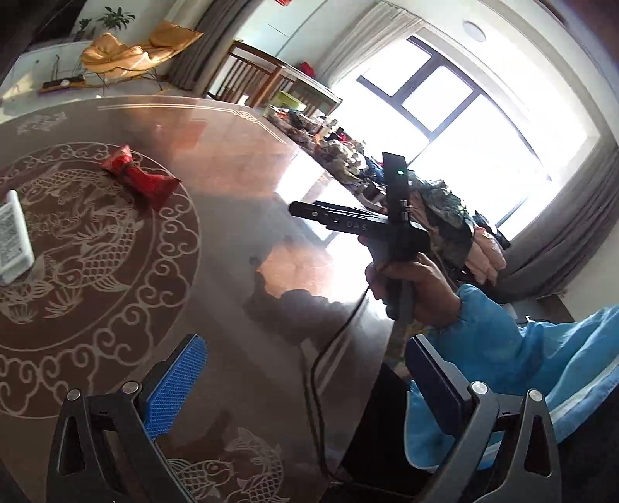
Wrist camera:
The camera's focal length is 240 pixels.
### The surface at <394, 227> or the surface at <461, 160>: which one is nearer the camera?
The surface at <394, 227>

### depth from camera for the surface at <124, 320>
Approximately 5 in

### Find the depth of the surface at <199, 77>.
Approximately 65 in

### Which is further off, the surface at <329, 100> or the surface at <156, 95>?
The surface at <329, 100>

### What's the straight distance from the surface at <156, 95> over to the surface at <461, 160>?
Approximately 117 in

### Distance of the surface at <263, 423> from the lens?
Approximately 6 in

